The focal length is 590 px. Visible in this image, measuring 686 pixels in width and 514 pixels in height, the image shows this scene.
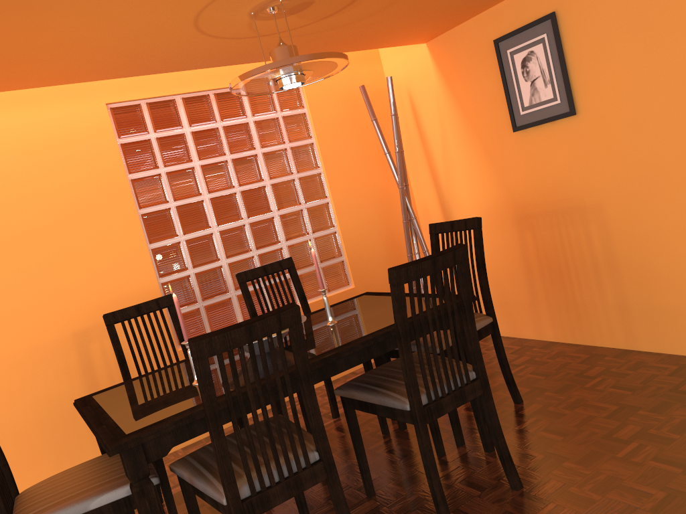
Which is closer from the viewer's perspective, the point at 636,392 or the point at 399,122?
the point at 636,392

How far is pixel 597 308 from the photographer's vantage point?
9.30ft

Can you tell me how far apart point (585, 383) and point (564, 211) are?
0.82 m

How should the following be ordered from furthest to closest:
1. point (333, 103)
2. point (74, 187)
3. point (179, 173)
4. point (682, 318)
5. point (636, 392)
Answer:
point (333, 103)
point (179, 173)
point (74, 187)
point (682, 318)
point (636, 392)

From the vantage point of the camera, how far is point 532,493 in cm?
182

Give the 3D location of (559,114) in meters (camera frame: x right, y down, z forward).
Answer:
(0.98, -0.65, 2.70)

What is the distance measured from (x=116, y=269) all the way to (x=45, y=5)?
1.46 metres

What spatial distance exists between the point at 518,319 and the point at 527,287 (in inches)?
8.6

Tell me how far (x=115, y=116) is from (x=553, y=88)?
6.77 ft

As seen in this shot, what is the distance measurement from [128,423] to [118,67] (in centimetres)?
141

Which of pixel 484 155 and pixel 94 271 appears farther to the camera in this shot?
pixel 484 155

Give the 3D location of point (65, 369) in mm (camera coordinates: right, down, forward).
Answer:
(-1262, 510, 2699)

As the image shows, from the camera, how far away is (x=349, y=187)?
3513mm

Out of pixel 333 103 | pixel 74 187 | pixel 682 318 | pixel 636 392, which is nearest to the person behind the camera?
pixel 636 392

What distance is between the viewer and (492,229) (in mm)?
3270

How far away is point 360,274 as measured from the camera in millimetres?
3532

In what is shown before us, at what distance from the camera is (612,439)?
201 centimetres

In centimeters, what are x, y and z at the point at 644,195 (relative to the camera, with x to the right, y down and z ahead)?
(126, -26, 249)

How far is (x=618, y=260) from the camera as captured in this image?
105 inches

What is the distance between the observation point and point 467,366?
1867 millimetres

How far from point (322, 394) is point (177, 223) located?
1.19 m

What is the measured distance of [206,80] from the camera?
3.09 meters

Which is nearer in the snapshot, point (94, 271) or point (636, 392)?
point (636, 392)
